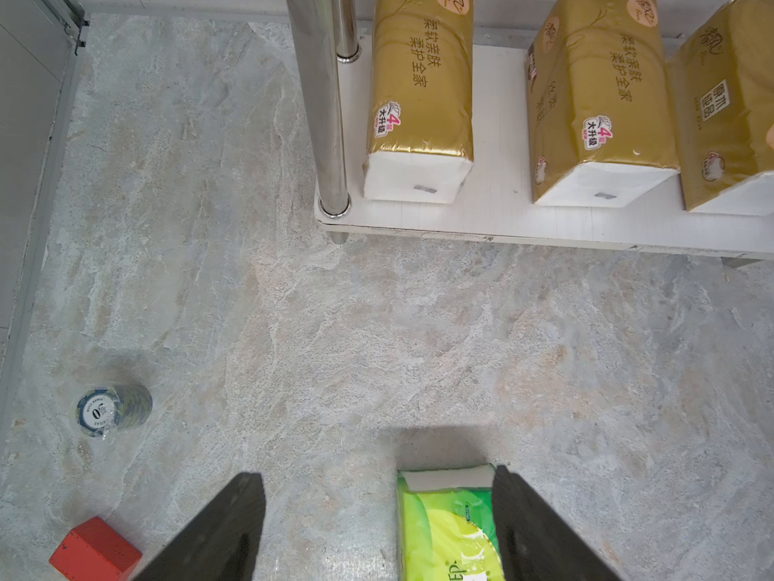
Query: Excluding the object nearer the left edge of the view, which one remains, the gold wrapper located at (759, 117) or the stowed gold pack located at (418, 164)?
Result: The gold wrapper.
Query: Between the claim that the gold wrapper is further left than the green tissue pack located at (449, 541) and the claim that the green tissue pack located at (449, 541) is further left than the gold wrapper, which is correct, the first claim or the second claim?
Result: The second claim.
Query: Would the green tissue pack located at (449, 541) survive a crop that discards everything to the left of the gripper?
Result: Yes.
